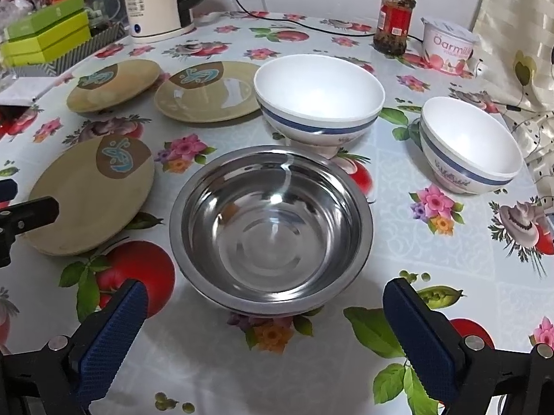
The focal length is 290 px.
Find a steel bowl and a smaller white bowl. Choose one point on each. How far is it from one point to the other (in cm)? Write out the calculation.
Steel bowl: at (270, 229), depth ≈ 21.9 cm
Smaller white bowl: at (472, 163), depth ≈ 18.1 cm
Gap in the image plane ≈ 16.4 cm
Depth gap = 21.9 - 18.1 = 3.8 cm
Straight-line distance = sqrt(gap in the image plane^2 + depth gap^2) = sqrt(16.4^2 + 3.8^2) = 16.8 cm
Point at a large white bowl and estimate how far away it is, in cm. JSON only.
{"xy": [323, 101], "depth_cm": 26.5}
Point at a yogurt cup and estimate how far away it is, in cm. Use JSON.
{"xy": [448, 44], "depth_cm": 37.8}
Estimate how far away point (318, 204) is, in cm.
21.4
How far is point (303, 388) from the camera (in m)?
0.15
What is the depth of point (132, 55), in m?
0.47
